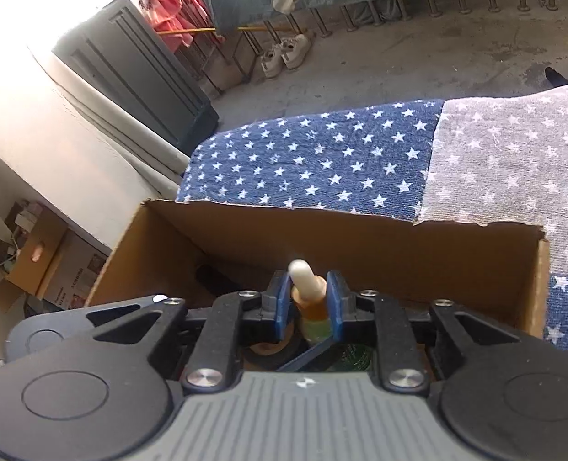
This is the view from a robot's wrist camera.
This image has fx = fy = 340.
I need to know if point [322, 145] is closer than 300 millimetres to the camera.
no

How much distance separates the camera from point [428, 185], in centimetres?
31.1

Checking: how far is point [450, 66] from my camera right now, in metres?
1.085

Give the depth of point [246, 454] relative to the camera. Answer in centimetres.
4.3

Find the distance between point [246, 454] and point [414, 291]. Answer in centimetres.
21.5

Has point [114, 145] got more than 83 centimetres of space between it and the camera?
yes

